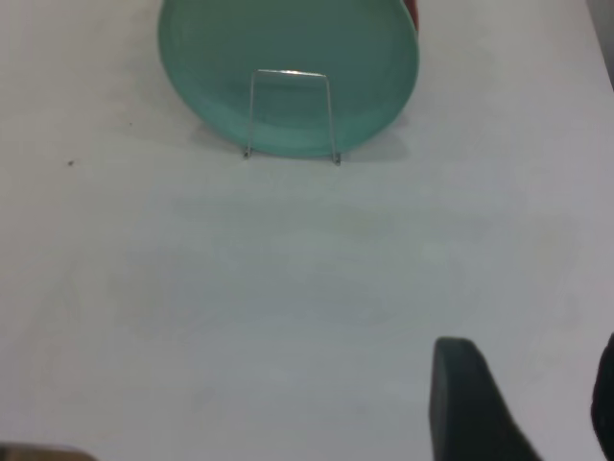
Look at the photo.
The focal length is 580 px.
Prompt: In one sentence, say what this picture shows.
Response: The picture shows a green plate-like object with a thin wire stand on a pale surface, with dark gripper fingers at the lower right.

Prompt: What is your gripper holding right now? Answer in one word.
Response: Nothing

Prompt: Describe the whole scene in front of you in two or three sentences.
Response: A pale, mostly bare surface fills most of the view, with a green plate-like object at the top and a thin metal wire stand in front of it. A bit of something red shows behind the green object's upper right edge. Dark gripper fingers reach in from the lower right, and a blurry brownish object is partly visible in the bottom left corner.

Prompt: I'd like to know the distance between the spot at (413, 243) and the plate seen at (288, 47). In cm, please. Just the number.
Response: 19.9

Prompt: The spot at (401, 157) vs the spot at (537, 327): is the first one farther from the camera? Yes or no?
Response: Yes

